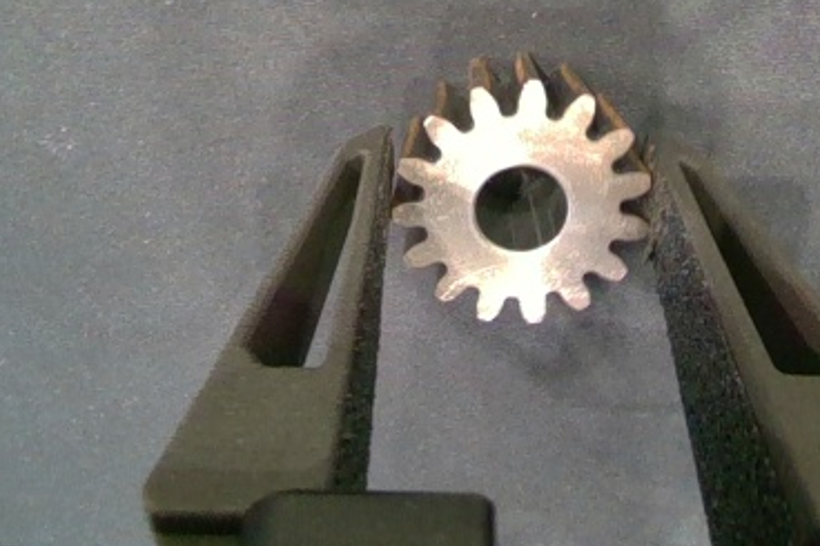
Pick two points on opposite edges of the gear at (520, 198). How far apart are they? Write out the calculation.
Real span ≈ 3.7 cm
Endpoints: (516, 296), (527, 78)
Span in pixels = √((527 - 516)² + (296 - 78)²) = 218 px
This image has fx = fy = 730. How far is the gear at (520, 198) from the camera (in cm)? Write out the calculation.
Depth = focal length · real span / span in pixels = 730 · 3.7 / 218 = 12.4 cm
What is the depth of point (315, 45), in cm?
13.4
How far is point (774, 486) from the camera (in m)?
0.069
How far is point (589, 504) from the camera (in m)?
0.171
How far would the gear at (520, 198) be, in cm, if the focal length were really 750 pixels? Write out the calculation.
Depth = focal length · real span / span in pixels = 750 · 3.7 / 218 = 12.7 cm
